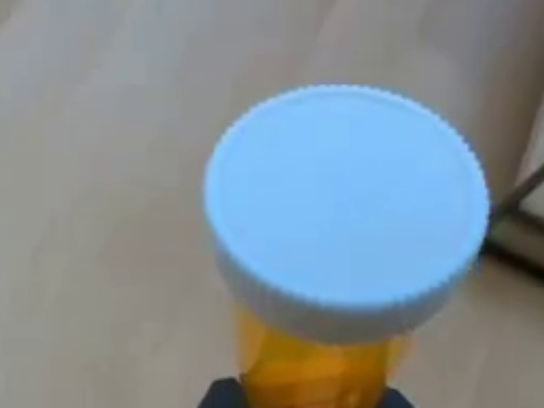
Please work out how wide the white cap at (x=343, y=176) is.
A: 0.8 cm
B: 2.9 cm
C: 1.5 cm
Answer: B
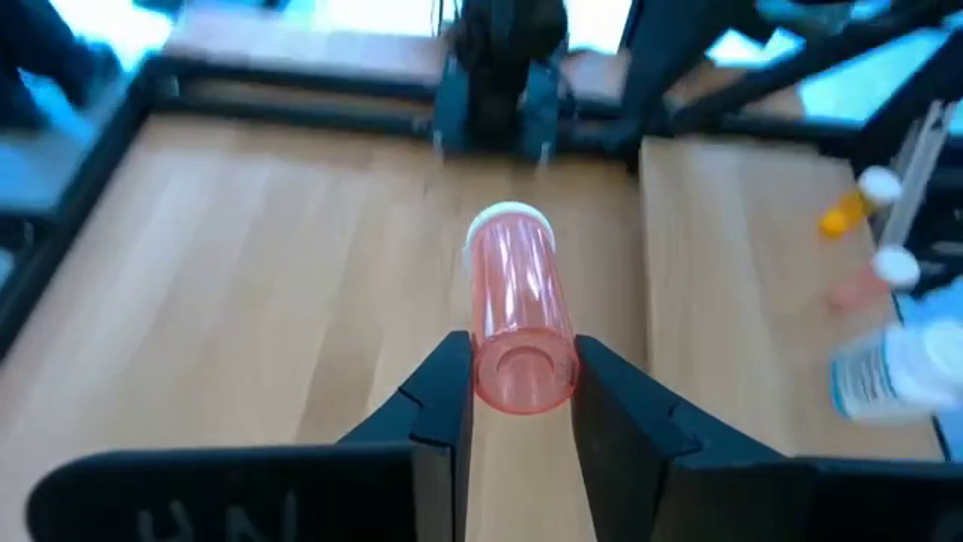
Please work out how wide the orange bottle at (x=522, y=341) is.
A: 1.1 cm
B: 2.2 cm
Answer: B
